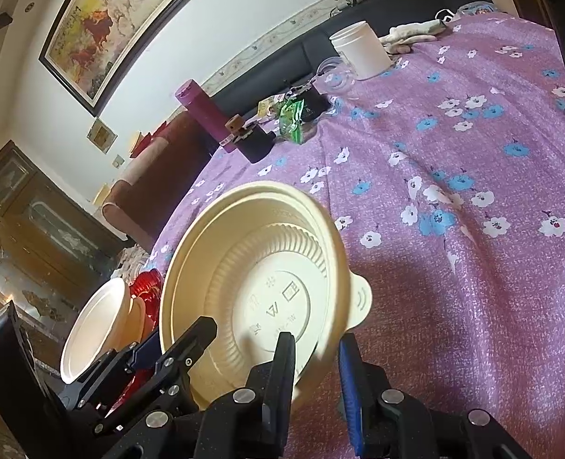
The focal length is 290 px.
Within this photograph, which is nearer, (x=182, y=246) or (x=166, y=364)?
(x=166, y=364)

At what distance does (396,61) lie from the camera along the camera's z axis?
0.462 m

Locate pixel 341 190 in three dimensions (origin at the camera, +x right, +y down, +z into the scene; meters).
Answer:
(0.062, -0.042, 0.298)

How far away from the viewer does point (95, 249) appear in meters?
2.988

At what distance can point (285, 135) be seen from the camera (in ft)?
1.596

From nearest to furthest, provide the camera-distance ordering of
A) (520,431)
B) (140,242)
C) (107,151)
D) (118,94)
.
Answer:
(520,431), (140,242), (118,94), (107,151)

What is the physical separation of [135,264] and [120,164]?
135.3cm

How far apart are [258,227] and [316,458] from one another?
0.161 meters

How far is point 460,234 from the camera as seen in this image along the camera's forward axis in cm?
14.0

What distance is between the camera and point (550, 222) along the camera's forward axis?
0.126 m

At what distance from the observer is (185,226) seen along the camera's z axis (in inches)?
20.54

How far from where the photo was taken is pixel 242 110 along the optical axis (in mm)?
1673

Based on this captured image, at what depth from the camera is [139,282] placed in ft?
1.250

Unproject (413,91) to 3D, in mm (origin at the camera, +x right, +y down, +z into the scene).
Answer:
(177, -201, 341)

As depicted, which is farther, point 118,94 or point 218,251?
point 118,94

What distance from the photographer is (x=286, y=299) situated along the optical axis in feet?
0.610

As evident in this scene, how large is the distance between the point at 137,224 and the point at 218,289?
141.4 cm

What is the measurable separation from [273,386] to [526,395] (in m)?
0.117

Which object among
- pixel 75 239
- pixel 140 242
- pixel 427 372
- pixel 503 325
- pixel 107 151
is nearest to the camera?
pixel 503 325

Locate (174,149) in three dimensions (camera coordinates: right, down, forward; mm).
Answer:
(-709, -532, 1729)

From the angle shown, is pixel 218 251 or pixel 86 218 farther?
pixel 86 218

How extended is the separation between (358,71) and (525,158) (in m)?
0.406

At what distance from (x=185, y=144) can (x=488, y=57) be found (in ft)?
6.029
